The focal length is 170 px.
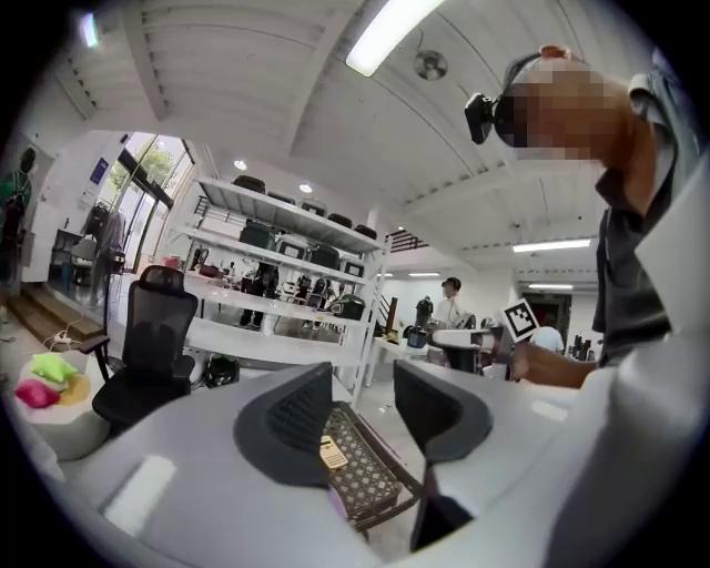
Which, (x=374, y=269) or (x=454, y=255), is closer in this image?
(x=374, y=269)

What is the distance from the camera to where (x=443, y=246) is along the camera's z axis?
10.733 feet

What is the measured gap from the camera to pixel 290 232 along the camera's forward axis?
182.7 cm

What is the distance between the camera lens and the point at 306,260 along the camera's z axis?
5.199 feet

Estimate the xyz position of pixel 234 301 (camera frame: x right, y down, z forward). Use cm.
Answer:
(-92.1, 14.3, 109.1)

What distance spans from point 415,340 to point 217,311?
3.825 metres

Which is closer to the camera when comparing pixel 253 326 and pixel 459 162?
pixel 459 162

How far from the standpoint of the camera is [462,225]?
2653 millimetres

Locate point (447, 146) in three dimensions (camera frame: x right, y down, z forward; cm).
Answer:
(93.9, -139.9, 130.2)

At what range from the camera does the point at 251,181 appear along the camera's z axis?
1.234 metres

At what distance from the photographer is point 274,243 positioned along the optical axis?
1411 millimetres

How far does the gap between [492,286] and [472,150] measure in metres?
3.872

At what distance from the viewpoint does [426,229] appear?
2.951 meters

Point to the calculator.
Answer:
[331, 454]

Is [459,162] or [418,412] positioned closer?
[418,412]

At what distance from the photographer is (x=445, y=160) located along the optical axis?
1.488 metres

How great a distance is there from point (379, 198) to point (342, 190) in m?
0.608

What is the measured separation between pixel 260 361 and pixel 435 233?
3622 millimetres
